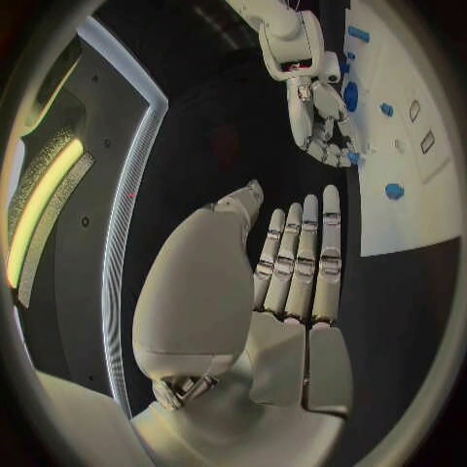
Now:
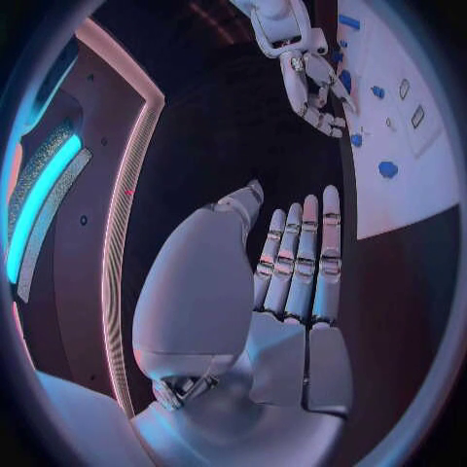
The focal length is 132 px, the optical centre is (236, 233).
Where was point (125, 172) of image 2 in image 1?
[127, 175]
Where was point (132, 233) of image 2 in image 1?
[134, 236]
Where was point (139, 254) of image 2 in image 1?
[140, 257]
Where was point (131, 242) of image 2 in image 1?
[133, 245]
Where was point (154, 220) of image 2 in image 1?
[155, 224]
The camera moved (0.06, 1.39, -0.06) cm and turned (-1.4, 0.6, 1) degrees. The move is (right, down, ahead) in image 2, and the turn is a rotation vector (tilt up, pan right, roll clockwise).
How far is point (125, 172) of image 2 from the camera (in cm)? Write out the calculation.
Match in image 1: (127, 175)
Lens distortion: too large to triangulate
Depth ≈ 96.1 cm
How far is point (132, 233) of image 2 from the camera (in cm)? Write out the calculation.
Match in image 1: (134, 236)
Lens distortion: too large to triangulate
Depth ≈ 93.6 cm
